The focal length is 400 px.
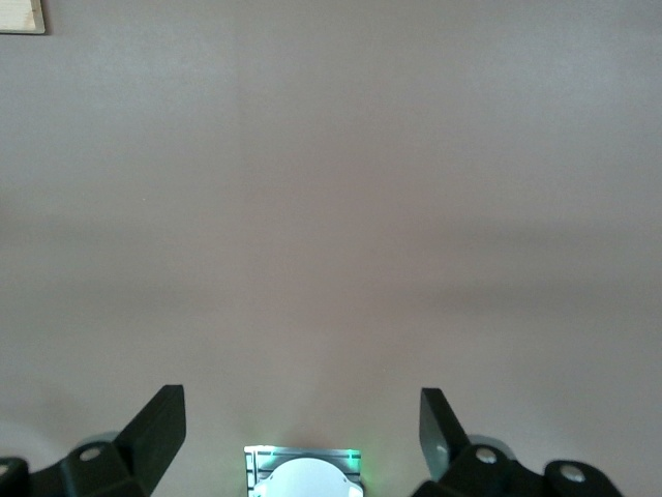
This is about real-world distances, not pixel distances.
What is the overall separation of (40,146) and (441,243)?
56.8cm

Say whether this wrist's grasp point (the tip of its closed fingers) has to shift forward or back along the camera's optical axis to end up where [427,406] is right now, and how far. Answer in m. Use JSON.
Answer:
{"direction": "back", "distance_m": 0.029}

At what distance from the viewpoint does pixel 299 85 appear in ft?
1.671

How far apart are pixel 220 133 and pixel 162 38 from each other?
0.131 metres

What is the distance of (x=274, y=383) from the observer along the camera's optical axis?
64.4 cm

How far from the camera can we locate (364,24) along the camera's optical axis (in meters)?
0.487

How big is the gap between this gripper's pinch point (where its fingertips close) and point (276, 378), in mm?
504

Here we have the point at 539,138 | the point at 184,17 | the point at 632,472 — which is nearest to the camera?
the point at 184,17

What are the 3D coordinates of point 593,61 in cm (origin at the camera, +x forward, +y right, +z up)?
(49.3, 32.3, 23.4)

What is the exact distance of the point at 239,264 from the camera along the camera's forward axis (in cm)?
58.4

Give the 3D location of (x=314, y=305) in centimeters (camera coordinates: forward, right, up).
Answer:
(60.1, -2.8, -8.4)

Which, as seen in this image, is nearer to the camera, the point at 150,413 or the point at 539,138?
the point at 150,413

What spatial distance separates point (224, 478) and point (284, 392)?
21.6 centimetres

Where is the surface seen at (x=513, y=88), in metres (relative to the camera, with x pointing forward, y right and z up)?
(0.504, 0.228, 0.205)

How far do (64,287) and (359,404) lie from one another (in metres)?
0.493

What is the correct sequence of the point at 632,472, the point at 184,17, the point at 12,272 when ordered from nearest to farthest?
the point at 184,17 < the point at 12,272 < the point at 632,472

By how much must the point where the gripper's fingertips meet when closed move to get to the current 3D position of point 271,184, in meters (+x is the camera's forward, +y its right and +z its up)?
(0.384, -0.074, 0.149)

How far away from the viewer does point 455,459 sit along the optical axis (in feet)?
0.352

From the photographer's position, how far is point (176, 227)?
56.9cm

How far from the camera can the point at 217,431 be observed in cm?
67.5

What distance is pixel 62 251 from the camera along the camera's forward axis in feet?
1.918

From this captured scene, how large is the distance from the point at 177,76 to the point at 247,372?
1.449 feet

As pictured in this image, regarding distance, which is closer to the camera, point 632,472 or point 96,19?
point 96,19

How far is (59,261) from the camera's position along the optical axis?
0.590 m

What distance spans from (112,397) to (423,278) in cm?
54.4

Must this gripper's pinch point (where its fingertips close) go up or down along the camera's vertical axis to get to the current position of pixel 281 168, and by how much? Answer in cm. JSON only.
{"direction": "up", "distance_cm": 17.0}

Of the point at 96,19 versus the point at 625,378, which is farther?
the point at 625,378
